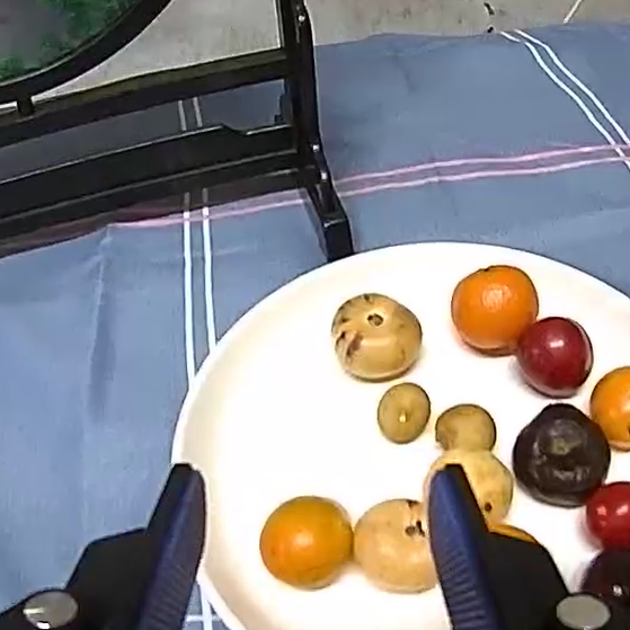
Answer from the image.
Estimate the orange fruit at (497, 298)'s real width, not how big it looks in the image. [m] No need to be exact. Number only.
0.04

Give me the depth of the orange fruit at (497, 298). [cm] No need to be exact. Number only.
33

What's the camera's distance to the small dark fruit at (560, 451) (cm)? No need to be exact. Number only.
29

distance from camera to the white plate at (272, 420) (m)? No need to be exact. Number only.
0.33

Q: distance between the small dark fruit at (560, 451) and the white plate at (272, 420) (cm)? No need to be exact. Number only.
14

